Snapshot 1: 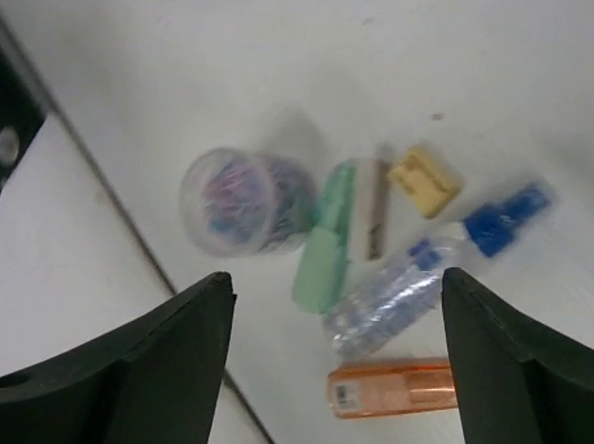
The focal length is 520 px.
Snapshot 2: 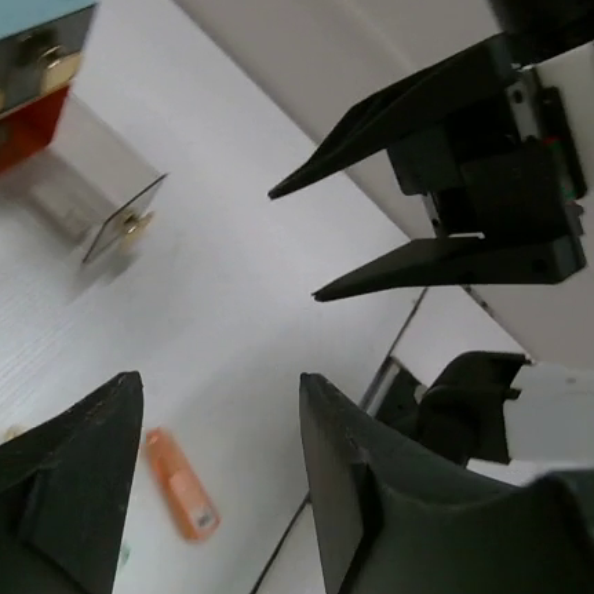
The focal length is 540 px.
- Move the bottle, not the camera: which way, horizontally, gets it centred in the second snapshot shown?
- right
